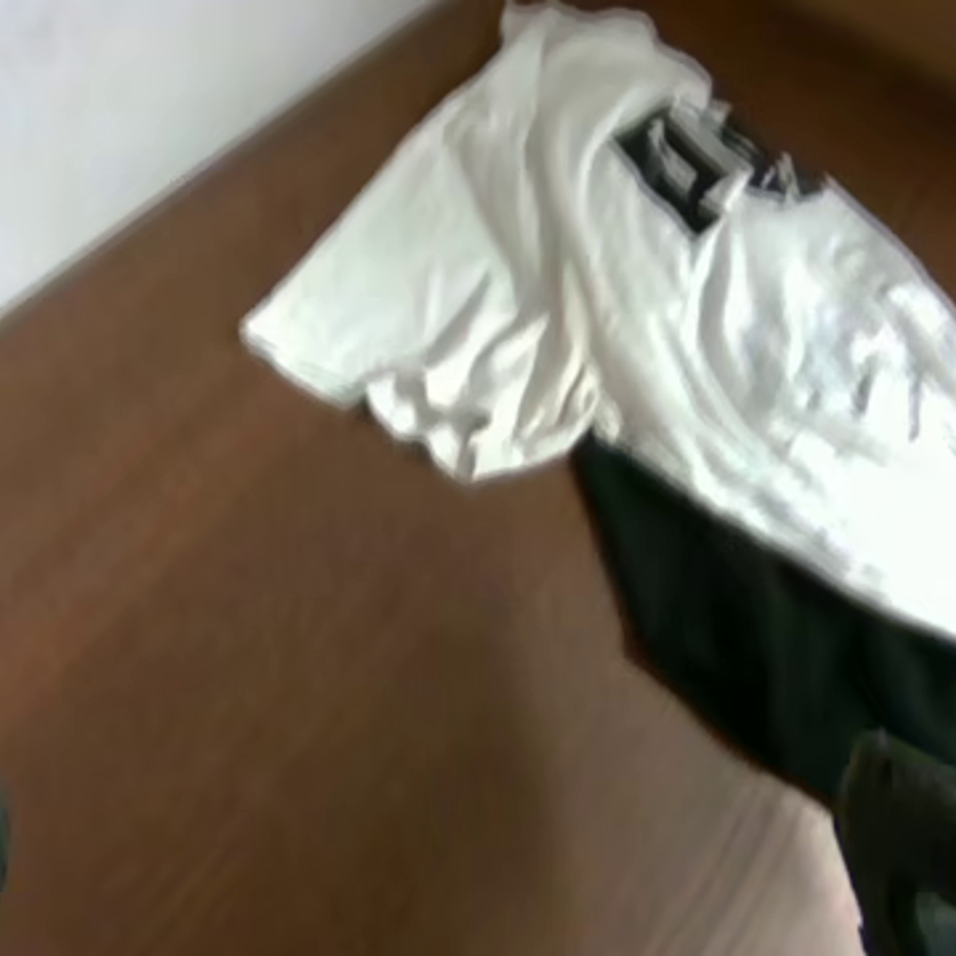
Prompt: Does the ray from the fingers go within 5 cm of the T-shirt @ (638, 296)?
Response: No.

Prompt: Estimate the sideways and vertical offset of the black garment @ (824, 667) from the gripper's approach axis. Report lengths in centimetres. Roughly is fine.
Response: right by 17, down by 16

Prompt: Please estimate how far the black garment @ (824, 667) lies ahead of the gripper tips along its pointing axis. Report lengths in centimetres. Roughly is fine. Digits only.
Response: 23

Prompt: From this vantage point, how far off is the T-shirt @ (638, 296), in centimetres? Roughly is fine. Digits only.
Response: 45

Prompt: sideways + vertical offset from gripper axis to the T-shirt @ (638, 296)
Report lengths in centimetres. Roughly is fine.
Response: right by 11, down by 4

